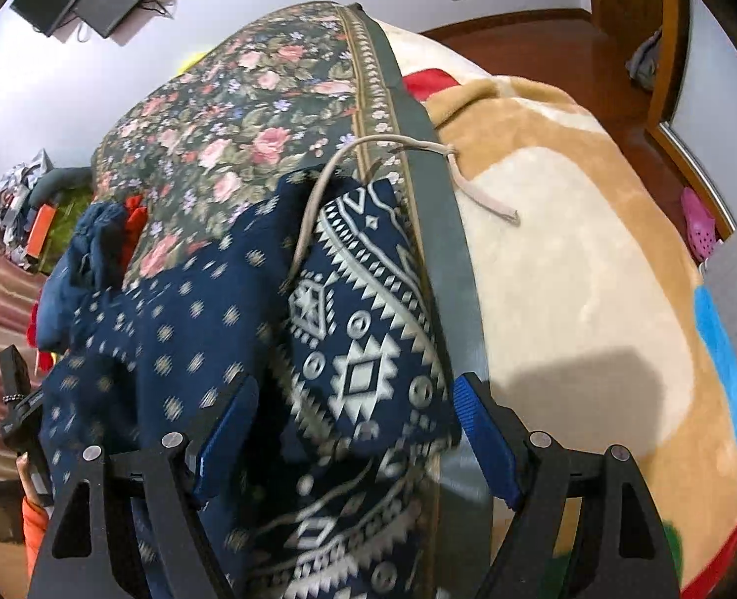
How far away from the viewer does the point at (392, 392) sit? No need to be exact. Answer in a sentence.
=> In this image, the depth of the point at (392, 392) is roughly 122 mm.
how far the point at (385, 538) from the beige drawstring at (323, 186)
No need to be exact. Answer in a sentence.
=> The distance separating the point at (385, 538) and the beige drawstring at (323, 186) is roughly 201 mm.
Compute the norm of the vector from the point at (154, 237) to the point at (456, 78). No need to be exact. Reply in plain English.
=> Straight-line distance, the point at (154, 237) to the point at (456, 78): 409 mm.
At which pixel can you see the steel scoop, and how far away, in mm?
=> I don't see the steel scoop anywhere in the frame.
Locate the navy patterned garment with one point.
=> (353, 329)
